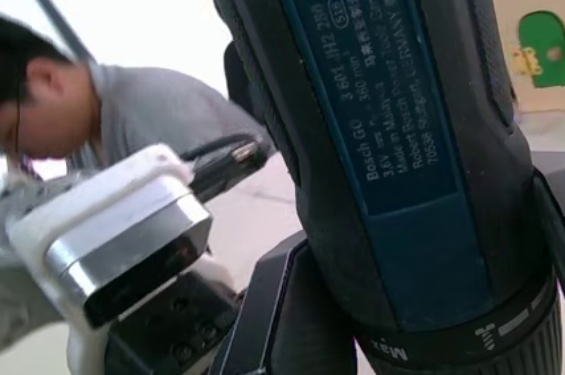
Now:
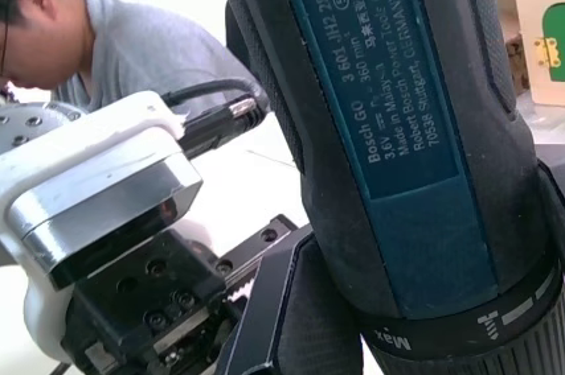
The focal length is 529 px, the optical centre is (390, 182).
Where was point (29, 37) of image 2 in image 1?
[40, 113]
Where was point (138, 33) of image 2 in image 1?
[140, 96]
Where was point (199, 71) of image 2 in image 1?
[200, 123]
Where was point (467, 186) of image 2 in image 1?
moved
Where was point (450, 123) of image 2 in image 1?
moved
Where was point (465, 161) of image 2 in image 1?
moved
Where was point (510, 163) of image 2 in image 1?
on the gripper
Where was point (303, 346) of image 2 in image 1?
on the gripper
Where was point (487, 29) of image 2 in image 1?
on the gripper
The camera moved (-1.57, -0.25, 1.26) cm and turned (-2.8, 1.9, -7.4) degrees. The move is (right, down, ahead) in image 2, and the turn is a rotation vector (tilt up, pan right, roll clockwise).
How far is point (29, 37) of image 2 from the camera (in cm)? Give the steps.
In image 1: (40, 113)
Lens distortion: small
Corrected for the turn = (40, 113) rotated by (2.8, -1.9, 7.4) degrees = (25, 37)
Parallax in x = 25 - 29 = -4 px, too small to triangulate
Estimated depth ≈ 80.4 cm
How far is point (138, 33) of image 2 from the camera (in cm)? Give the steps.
In image 1: (140, 96)
Lens distortion: small
Corrected for the turn = (140, 96) rotated by (2.8, -1.9, 7.4) degrees = (131, 34)
Parallax in x = 131 - 138 = -7 px, too small to triangulate
Estimated depth ≈ 82.6 cm
